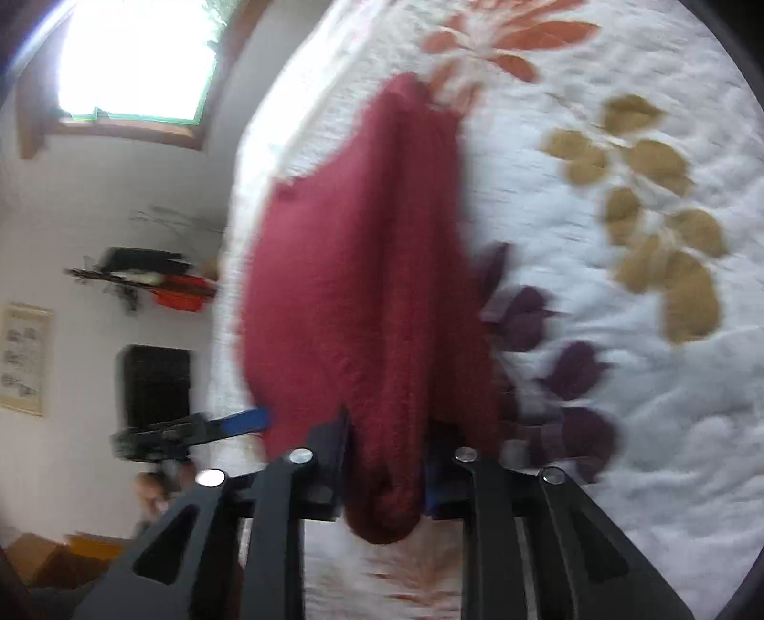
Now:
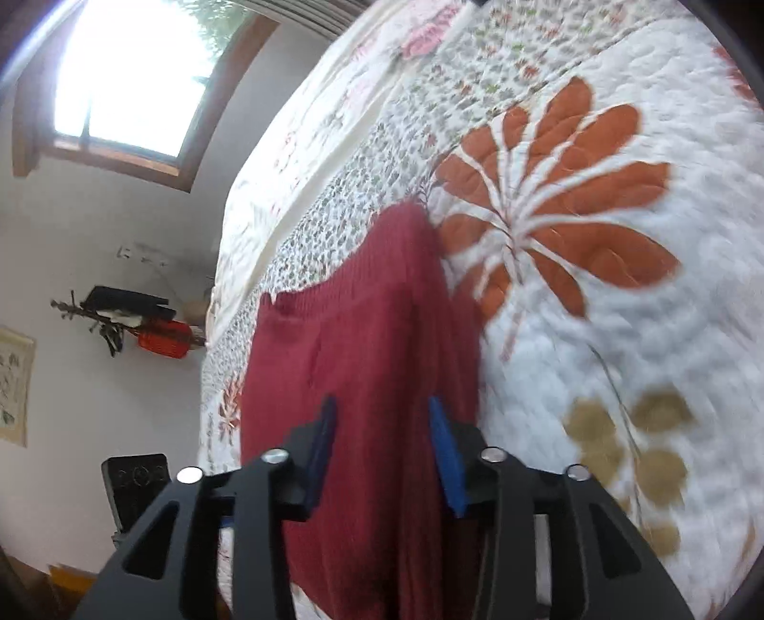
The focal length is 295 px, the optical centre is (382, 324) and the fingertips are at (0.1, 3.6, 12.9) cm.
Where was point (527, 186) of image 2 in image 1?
[491, 24]
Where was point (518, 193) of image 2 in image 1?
[485, 33]
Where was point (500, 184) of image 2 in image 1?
[471, 33]
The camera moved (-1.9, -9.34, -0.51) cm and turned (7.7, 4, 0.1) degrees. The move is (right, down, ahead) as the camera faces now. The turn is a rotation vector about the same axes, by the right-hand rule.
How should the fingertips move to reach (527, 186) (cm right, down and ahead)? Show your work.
In image 1: (491, 24)
Lens distortion: too large to triangulate
Estimated depth ≈ 13.0 cm
Right of the camera ≈ 7.7 cm
Down from the camera ≈ -7.3 cm
Offset = (right, down, depth) - fingertips = (7.7, -7.3, 13.0) - (0.1, 3.6, 12.9) = (7.6, -10.9, 0.1) cm
Between the fingers? no
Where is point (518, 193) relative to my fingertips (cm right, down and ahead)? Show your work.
In image 1: (485, 33)
Lens distortion: too large to triangulate
Estimated depth ≈ 13.5 cm
Right of the camera ≈ 7.3 cm
Down from the camera ≈ -7.1 cm
Offset = (right, down, depth) - fingertips = (7.3, -7.1, 13.5) - (0.1, 3.6, 12.9) = (7.2, -10.7, 0.6) cm
Between the fingers? no
